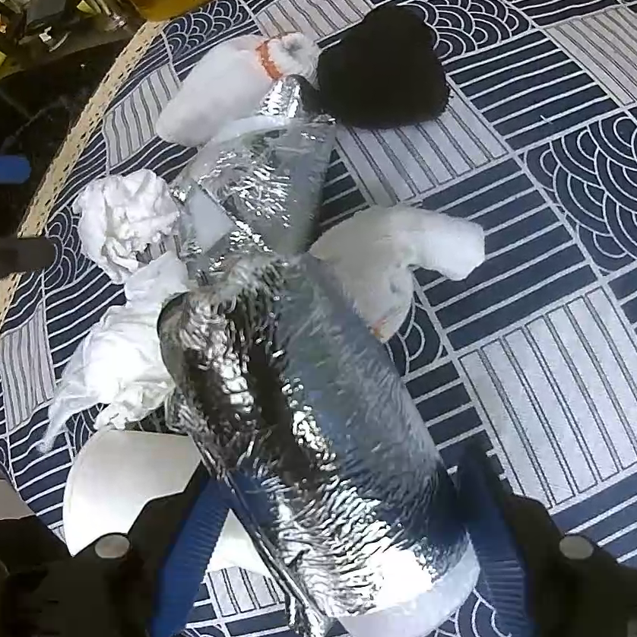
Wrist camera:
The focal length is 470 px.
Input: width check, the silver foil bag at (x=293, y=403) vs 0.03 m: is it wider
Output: Yes.
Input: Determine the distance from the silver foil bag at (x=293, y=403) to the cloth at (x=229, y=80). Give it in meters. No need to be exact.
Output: Approximately 0.19 m.
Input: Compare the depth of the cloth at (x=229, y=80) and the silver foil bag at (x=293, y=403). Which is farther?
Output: The cloth is the more distant one.
